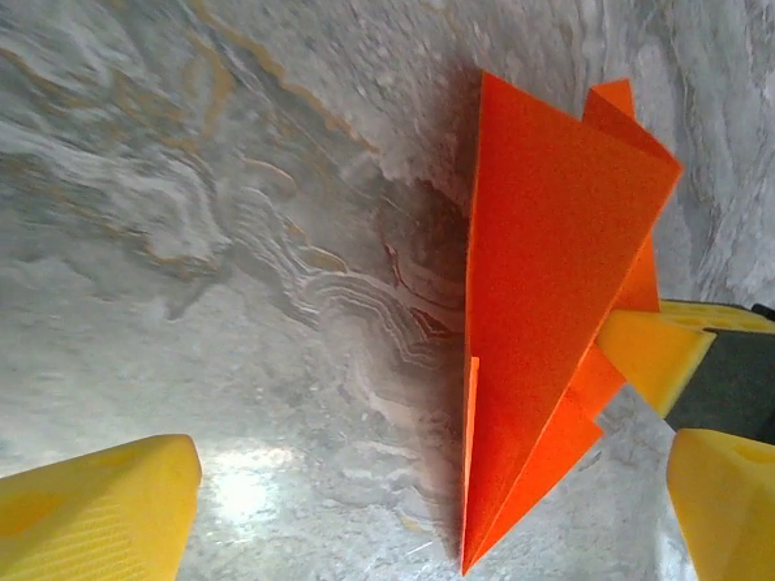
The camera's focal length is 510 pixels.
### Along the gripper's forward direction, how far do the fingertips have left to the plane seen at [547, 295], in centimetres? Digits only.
6

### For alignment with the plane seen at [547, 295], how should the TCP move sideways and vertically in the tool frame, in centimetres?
right 3, up 0

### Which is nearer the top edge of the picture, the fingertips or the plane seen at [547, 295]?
the plane seen at [547, 295]

